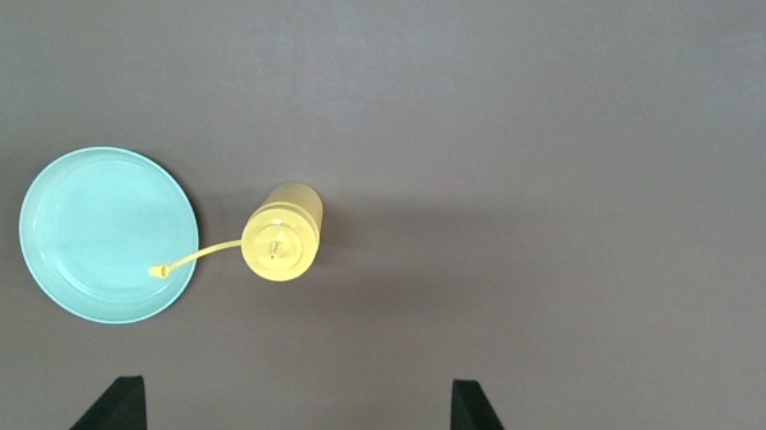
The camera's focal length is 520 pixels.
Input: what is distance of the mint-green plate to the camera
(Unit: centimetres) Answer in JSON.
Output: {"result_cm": 58.2}
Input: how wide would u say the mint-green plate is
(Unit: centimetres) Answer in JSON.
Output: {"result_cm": 19.6}
